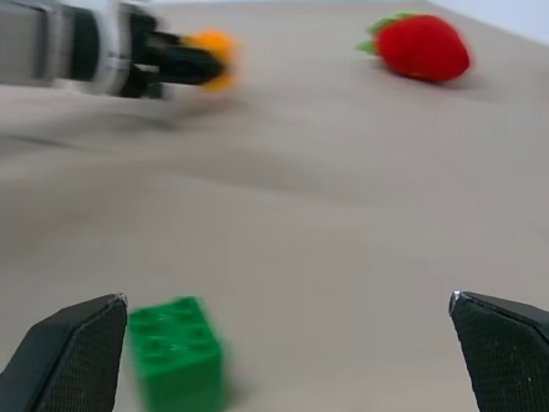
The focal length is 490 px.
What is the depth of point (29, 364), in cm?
6.8
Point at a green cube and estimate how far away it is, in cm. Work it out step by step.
Pixel: (178, 355)
Opposite edges: (136, 374), (222, 353)
Size in pixels = √((222 - 136)² + (374 - 353)²) = 89 px
True size ≈ 3.1 cm
Distance from the camera = focal length · true size / size in pixels = 490 · 3.1 / 89 = 17.1 cm
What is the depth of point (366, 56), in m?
0.570
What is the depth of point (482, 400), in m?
0.090
